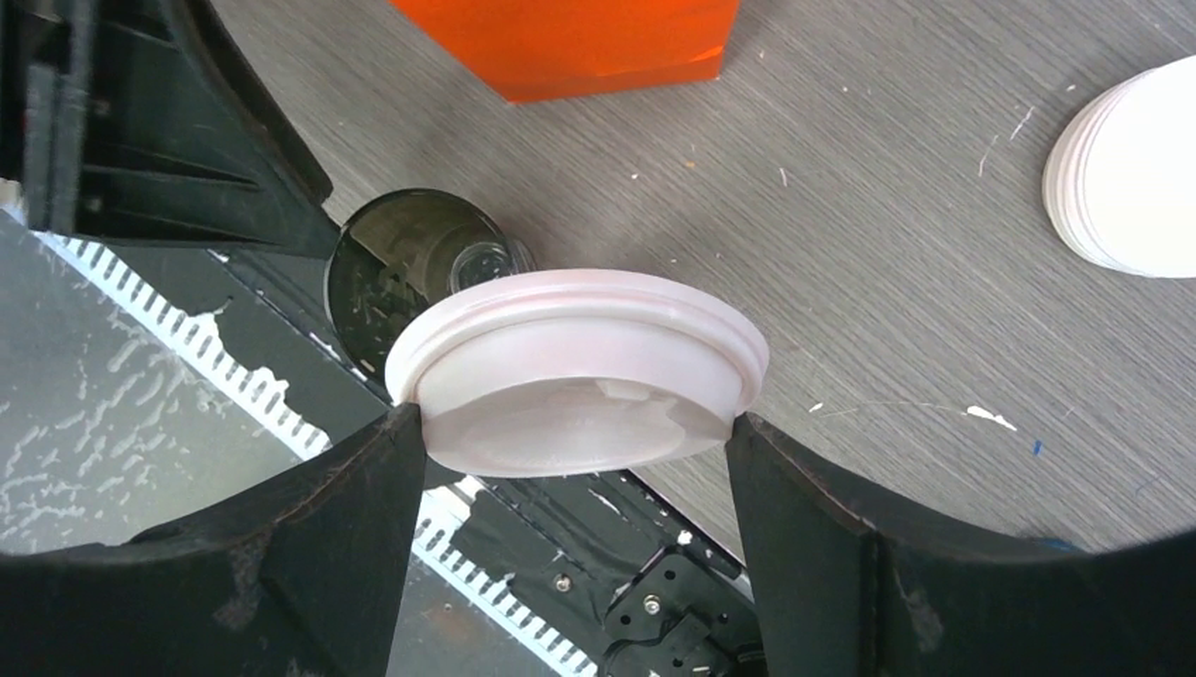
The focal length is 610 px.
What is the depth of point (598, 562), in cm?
36.4
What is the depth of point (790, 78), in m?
0.307
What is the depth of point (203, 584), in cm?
6.1
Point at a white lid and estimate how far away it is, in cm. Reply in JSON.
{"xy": [570, 373], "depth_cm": 11.8}
